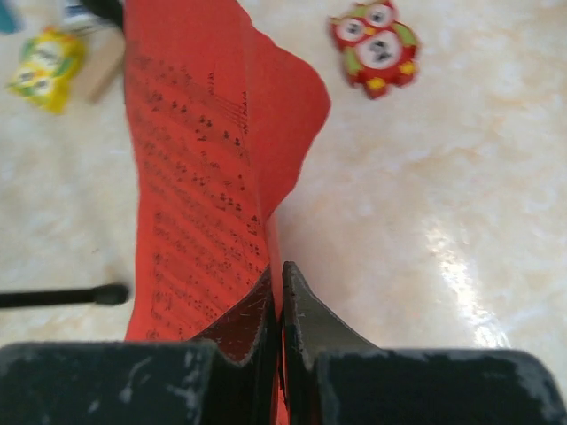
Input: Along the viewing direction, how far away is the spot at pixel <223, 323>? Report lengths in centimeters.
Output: 8.6 cm
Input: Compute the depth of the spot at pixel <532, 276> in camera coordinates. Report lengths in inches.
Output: 10.2 in
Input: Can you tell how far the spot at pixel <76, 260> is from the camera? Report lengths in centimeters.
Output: 33.9 cm
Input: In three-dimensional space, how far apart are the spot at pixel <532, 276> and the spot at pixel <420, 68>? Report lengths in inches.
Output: 6.8 in
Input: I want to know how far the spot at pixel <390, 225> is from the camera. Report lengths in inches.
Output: 11.2 in
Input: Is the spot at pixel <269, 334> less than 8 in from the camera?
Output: yes
